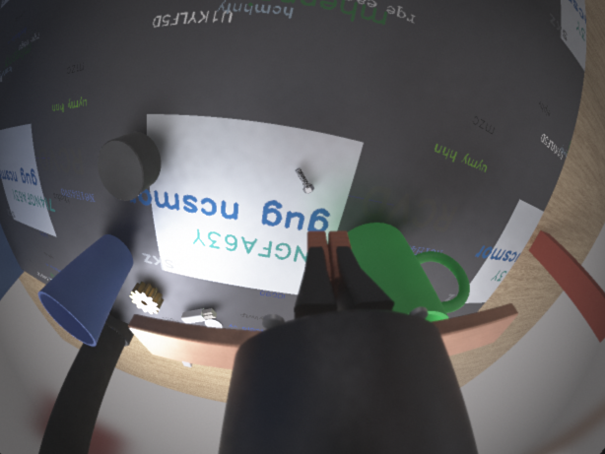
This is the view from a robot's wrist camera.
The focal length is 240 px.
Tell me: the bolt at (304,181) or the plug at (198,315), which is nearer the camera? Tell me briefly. The bolt.
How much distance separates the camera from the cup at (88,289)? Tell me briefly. Close to 15.1 centimeters.
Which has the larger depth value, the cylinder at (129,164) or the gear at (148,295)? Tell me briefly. The gear, I'd say.
